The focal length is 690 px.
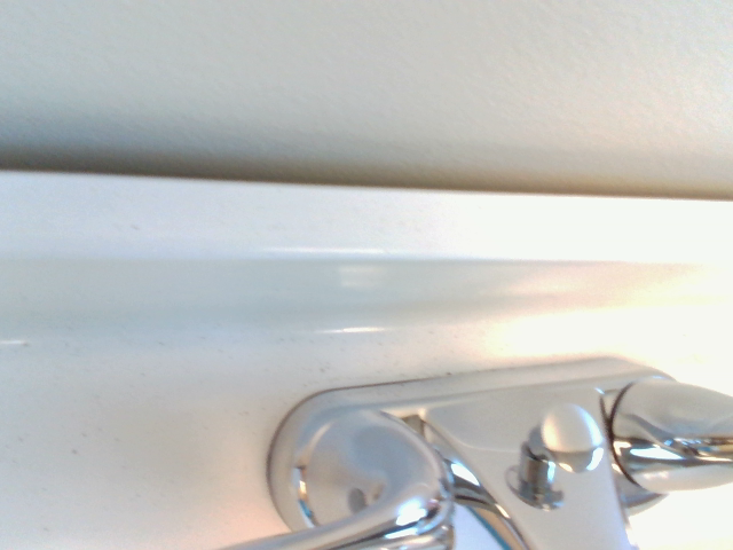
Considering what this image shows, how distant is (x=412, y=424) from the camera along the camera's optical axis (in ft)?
0.68

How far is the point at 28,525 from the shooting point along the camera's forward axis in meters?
0.18

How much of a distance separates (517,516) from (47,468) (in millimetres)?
127

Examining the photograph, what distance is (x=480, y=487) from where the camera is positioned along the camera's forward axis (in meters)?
0.20

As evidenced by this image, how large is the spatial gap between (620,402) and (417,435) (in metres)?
0.08

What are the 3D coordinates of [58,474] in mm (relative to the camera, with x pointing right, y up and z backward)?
(-81, -54, -183)

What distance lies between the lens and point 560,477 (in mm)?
200

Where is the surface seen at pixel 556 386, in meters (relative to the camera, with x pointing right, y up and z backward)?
(0.062, -0.039, -0.230)

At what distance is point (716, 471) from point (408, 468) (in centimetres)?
10.0

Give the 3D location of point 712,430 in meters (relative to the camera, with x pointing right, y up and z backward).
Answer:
(0.101, -0.048, -0.206)

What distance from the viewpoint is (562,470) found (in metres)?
0.20

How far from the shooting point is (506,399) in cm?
21.9

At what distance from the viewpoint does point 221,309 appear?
0.19 m

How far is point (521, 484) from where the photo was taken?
0.20 m

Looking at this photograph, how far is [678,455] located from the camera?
8.28 inches

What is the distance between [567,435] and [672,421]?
0.124 feet

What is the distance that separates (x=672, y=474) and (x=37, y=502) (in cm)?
18.1

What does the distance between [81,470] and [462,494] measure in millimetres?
103
